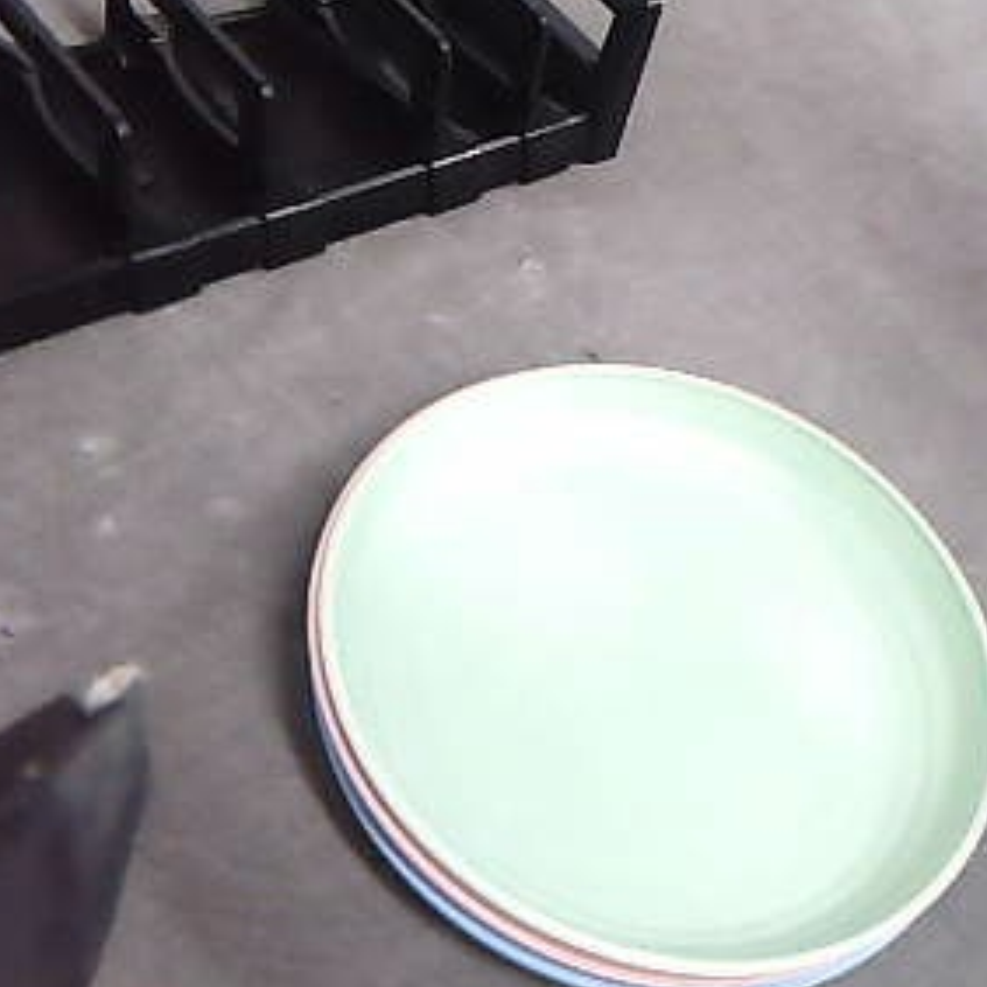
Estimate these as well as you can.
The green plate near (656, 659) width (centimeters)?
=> I'd put it at 20.7 cm.
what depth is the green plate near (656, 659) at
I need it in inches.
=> It's about 19.3 in away.
